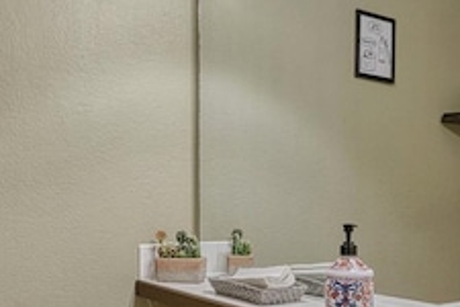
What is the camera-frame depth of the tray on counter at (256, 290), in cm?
131.2
